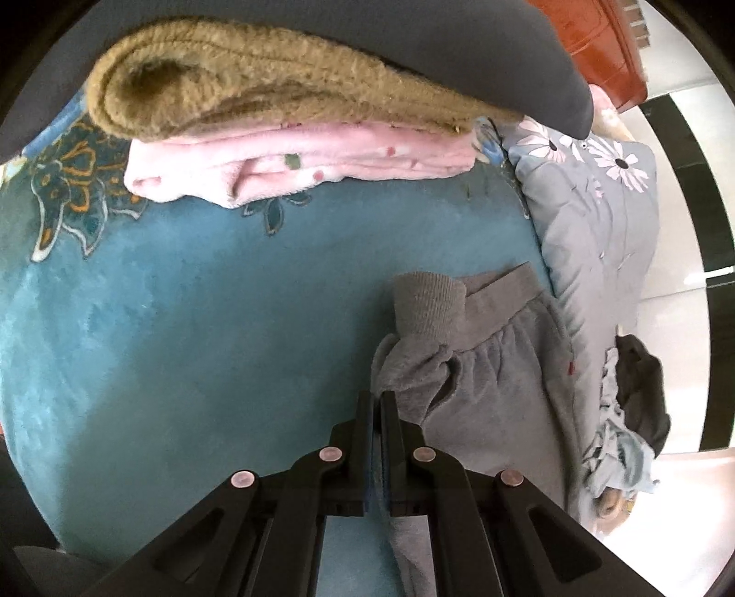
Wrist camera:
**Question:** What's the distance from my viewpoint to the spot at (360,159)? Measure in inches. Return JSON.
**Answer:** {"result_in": 7.2}

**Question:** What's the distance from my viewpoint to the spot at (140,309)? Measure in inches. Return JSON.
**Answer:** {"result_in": 4.6}

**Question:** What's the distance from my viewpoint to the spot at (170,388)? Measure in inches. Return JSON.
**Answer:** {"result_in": 4.7}

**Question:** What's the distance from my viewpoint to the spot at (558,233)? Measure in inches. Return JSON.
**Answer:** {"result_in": 13.9}

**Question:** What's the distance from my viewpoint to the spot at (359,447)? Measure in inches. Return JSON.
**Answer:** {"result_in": 3.2}

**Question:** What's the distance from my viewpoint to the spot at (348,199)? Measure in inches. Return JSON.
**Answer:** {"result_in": 8.0}

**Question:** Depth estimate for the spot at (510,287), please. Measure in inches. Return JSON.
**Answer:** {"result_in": 11.7}

